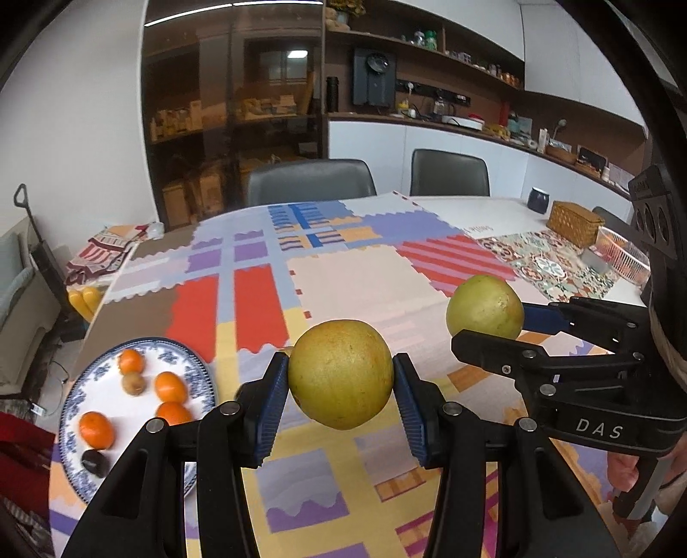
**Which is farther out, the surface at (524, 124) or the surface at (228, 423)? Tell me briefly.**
The surface at (524, 124) is farther.

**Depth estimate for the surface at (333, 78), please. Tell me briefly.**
The depth is 103.5 cm.

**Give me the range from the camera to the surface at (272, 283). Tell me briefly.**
Its depth is about 37.2 cm.

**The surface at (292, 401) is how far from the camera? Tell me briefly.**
I'd say 22.5 cm.

